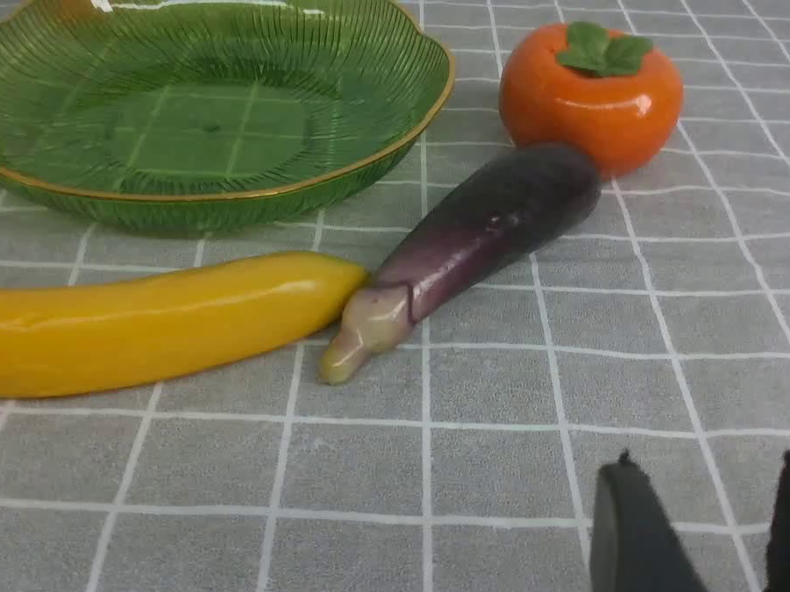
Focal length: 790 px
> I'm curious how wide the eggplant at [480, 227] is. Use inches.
about 1.3 in
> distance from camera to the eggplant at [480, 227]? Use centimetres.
about 31.5 cm
